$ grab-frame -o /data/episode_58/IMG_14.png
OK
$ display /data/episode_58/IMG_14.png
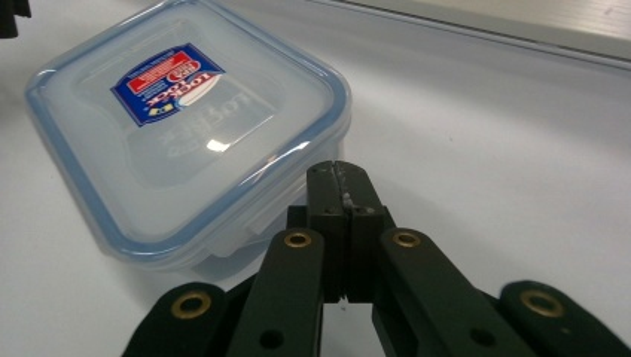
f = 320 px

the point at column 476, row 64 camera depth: 17.2 centimeters.
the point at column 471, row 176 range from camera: 13.8 centimeters.
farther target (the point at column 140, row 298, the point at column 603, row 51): The point at column 603, row 51.
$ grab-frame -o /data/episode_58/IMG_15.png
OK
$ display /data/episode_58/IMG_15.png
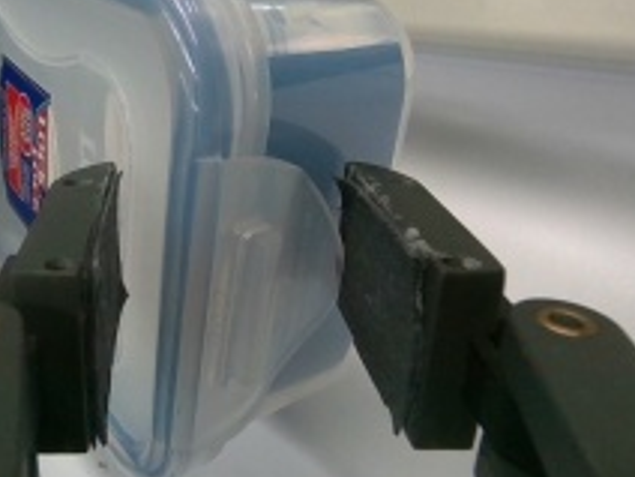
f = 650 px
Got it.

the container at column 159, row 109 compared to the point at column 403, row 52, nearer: The container at column 159, row 109.
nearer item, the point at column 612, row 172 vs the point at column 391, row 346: The point at column 391, row 346.
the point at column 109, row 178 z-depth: 9.4 centimeters.
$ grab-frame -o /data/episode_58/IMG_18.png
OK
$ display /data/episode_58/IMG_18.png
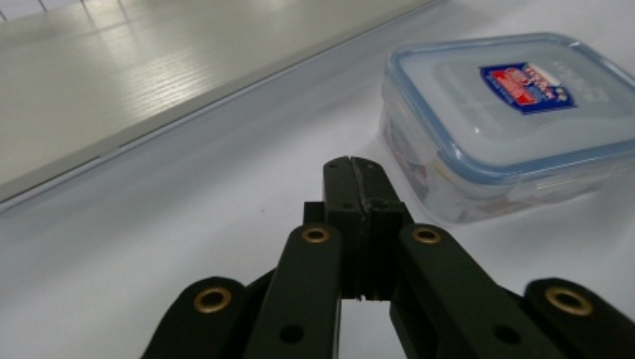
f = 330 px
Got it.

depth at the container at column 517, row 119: 13.9 centimeters.
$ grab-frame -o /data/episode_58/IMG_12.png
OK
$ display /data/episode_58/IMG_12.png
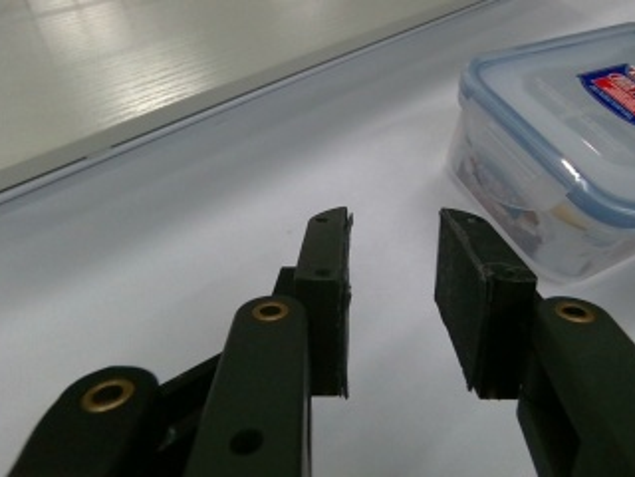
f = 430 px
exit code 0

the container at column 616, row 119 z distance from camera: 14.6 centimeters.
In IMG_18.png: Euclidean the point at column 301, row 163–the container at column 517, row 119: 10.8 centimeters.
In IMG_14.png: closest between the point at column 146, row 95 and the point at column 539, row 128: The point at column 146, row 95.
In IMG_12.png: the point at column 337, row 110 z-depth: 22.8 centimeters.
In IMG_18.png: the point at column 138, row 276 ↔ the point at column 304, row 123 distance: 12.4 centimeters.
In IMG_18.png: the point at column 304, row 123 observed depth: 20.8 centimeters.
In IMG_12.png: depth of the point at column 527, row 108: 14.9 centimeters.
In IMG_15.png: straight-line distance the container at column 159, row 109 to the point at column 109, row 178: 1.3 centimeters.
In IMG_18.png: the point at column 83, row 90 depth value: 19.9 centimeters.
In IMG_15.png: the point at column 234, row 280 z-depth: 10.0 centimeters.
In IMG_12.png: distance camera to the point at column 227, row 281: 16.7 centimeters.
